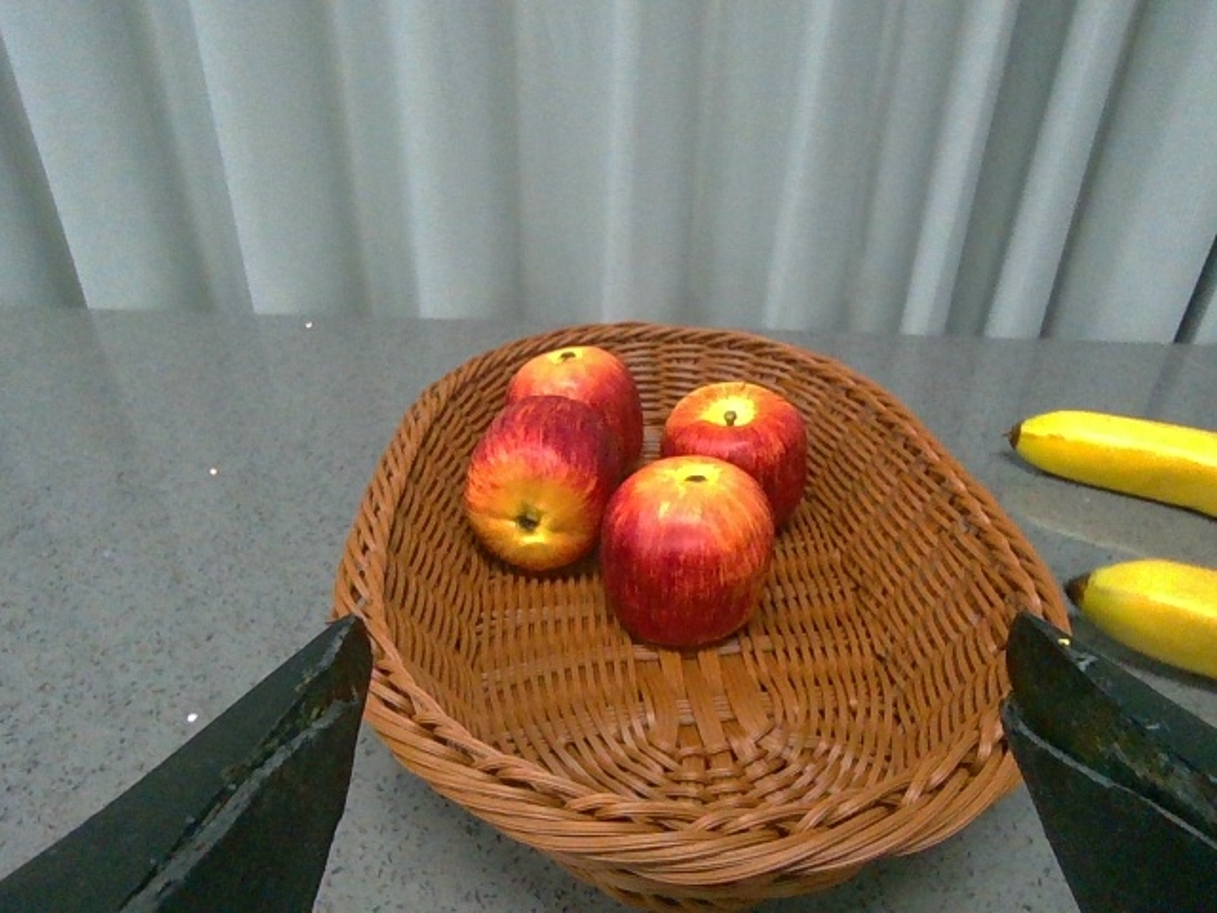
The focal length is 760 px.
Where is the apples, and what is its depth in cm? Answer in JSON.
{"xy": [685, 546], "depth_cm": 27.0}
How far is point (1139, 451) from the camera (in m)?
0.416
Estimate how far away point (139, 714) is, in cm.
27.8
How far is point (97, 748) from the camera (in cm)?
26.4
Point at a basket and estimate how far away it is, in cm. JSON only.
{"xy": [704, 782], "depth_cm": 24.4}
